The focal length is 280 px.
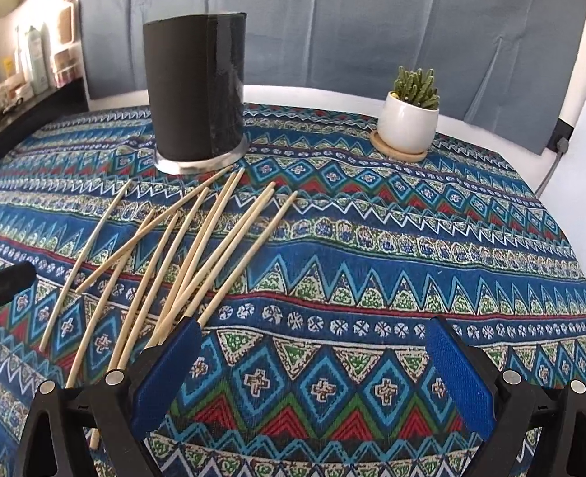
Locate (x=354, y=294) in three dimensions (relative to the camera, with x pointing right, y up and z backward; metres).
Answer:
(0.042, -0.038, -0.186)

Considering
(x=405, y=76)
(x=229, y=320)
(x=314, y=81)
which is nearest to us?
(x=229, y=320)

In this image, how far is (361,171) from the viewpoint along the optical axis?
0.977ft

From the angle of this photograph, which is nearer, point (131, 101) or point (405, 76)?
point (405, 76)

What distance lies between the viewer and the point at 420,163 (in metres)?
0.330

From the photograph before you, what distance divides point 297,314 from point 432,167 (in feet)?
0.909

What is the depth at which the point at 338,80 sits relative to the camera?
1.534ft

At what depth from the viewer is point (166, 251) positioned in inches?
7.88

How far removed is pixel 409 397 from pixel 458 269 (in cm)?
12.3

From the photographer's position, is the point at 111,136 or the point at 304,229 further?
the point at 111,136

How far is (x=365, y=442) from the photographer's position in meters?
0.116

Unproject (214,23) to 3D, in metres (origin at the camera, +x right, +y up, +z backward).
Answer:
(-0.071, 0.185, -0.180)

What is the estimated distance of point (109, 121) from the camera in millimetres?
391

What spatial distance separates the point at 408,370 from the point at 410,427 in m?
0.037

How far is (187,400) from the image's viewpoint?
0.124 metres

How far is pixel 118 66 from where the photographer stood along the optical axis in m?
0.467

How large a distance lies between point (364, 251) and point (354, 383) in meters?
0.105

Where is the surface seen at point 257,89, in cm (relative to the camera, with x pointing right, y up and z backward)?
(-7.5, 29.8, -50.1)

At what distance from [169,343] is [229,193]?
0.175m

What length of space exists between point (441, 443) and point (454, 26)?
23.41 inches

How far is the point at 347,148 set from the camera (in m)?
0.327

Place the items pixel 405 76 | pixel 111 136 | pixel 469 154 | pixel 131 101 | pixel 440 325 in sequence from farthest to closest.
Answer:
1. pixel 131 101
2. pixel 469 154
3. pixel 111 136
4. pixel 405 76
5. pixel 440 325

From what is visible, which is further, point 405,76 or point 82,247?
point 405,76
